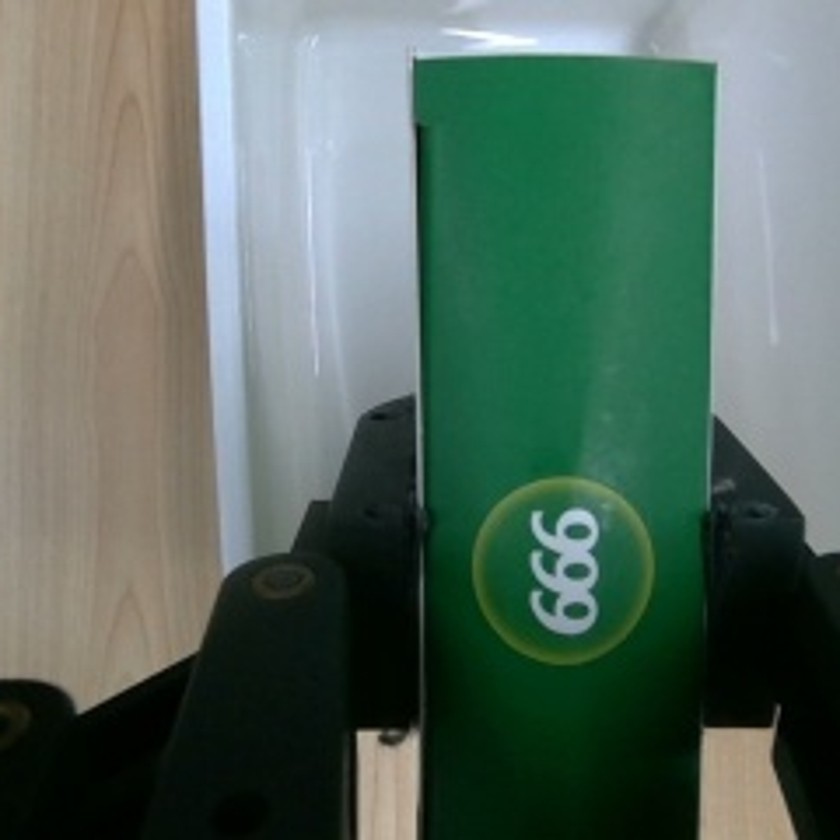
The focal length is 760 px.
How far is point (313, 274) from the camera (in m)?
0.294
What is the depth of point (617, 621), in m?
0.076
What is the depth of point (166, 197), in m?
0.288
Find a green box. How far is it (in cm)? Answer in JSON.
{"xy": [561, 141], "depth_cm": 7.1}
